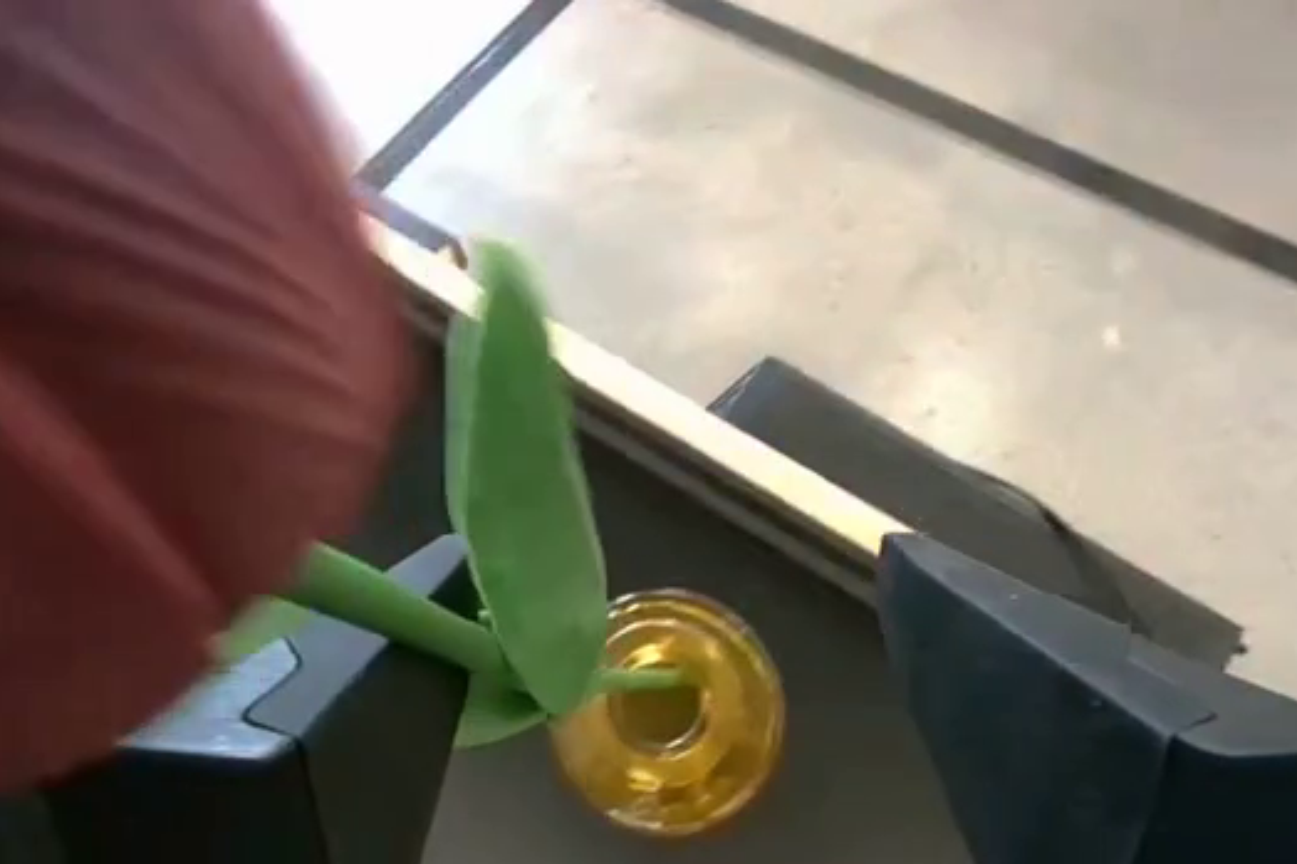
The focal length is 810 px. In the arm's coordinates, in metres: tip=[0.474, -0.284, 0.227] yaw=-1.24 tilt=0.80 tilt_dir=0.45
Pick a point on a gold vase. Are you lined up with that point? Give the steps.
Gold vase: pixel (667, 753)
Spot straight below the gripper: (717, 707)
Offset right in the image ≈ -0.015 m
Offset up in the image ≈ -0.013 m
Image right, in the arm's axes = (cos(yaw), sin(yaw)) = (cos(-1.24), sin(-1.24)) = (0.325, -0.946)
Image up, in the arm's axes = (-sin(yaw), cos(yaw)) = (0.946, 0.325)
Move = offset right × image right + offset up × image up = -0.015 × (0.325, -0.946) + (-0.013) × (0.946, 0.325) = (-0.017, 0.010) m
Target = tip + move = (0.474, -0.284) + (-0.017, 0.010) = (0.457, -0.274) m
Length of the move = √((-0.017)² + 0.010²) = 0.01972 m
Lined up (within 0.02 m)? 0.01972 < 0.02, so yes
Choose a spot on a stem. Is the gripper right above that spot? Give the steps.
Stem: pixel (342, 590)
Spot straight below the gripper: (717, 707)
Offset right in the image ≈ -0.032 m
Offset up in the image ≈ -0.010 m (as if seen from straight overhead; perspective puts the point's pixel above the landing spot)
Image right, in the arm's axes = (cos(yaw), sin(yaw)) = (cos(-1.24), sin(-1.24)) = (0.325, -0.946)
Image up, in the arm's axes = (-sin(yaw), cos(yaw)) = (0.946, 0.325)
Move = offset right × image right + offset up × image up = -0.032 × (0.325, -0.946) + (-0.010) × (0.946, 0.325) = (-0.020, 0.027) m
Target = tip + move = (0.474, -0.284) + (-0.020, 0.027) = (0.454, -0.257) m
Length of the move = √((-0.020)² + 0.027²) = 0.034 m
Lined up (within 0.02 m)? 0.034 ≥ 0.02, so no
